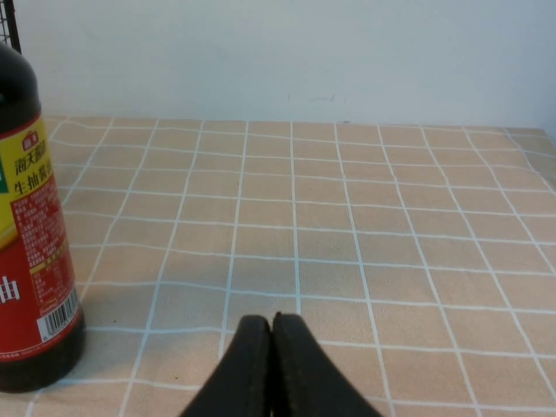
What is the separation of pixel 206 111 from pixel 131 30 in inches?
4.62

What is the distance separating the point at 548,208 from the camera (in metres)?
0.481

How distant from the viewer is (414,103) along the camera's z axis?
61.1 centimetres

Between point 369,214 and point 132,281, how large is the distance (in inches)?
8.16

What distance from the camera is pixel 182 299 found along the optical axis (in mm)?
354

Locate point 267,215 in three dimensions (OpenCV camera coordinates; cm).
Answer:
(-0.9, 0.6, 44.8)

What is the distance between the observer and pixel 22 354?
10.74 inches

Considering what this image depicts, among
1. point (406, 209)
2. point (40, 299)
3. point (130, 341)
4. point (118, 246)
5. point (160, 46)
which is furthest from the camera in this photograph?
point (160, 46)

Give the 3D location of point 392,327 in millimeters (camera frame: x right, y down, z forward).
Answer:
(74, 77, 344)

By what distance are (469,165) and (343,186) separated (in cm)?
14.2

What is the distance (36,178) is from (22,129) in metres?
0.026

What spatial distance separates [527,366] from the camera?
0.324 m

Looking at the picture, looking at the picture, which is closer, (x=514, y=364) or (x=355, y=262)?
(x=514, y=364)

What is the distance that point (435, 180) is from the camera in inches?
20.18

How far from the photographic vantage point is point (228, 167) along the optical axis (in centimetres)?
51.4

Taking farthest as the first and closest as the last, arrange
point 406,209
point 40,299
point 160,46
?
point 160,46 → point 406,209 → point 40,299

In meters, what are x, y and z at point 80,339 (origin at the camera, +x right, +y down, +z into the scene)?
(-0.117, 0.078, 0.306)

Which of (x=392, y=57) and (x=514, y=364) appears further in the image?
(x=392, y=57)

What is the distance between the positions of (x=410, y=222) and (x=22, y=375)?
0.314 metres

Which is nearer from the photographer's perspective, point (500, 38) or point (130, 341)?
point (130, 341)

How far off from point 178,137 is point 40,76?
0.169m

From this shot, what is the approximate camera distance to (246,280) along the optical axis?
1.231 ft

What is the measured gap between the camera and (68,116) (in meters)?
0.592
